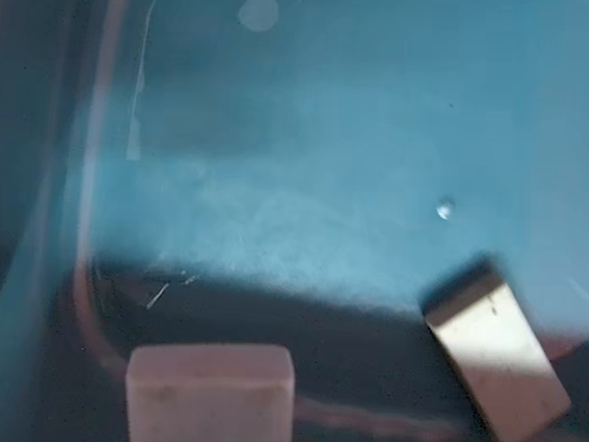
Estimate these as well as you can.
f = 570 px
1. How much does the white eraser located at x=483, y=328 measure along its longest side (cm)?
I'd guess 4.8 cm.
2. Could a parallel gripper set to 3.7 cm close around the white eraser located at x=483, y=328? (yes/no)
yes
